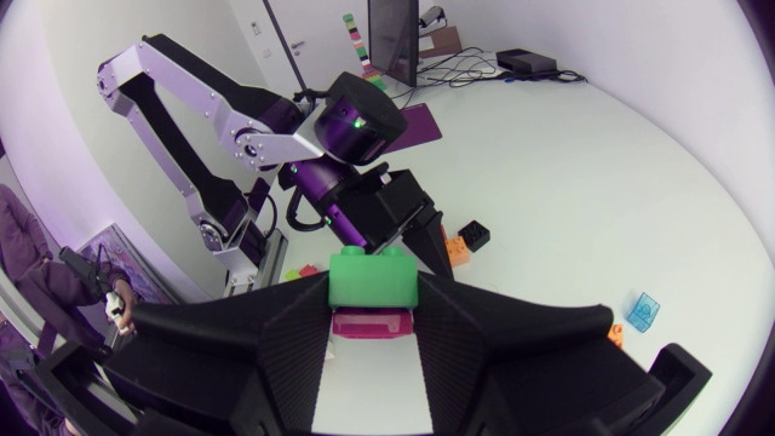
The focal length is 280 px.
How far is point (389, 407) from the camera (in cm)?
22.7
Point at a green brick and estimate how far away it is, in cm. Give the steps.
Position in the image: (372, 280)
Opposite edges: (329, 276), (417, 276)
Apparent size = 417 - 329 = 88 px
Physical size ≈ 3.1 cm
Depth = focal length × physical size / apparent size = 280 × 3.1 / 88 = 9.9 cm
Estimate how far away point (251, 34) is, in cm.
203.2
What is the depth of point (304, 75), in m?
2.354
